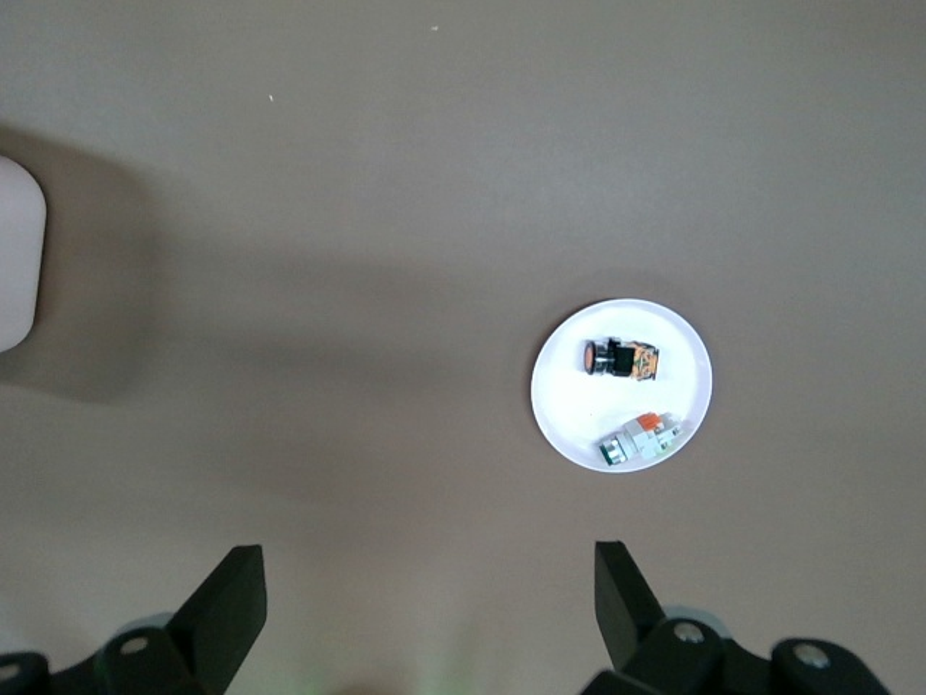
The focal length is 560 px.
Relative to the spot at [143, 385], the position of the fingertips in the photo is lower.
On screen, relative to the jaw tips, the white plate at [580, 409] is higher.
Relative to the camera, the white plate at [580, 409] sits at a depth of 23.3 inches.
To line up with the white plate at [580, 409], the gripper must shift right.
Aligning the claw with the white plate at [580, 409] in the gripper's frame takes 5.3 inches right and 2.1 inches down.
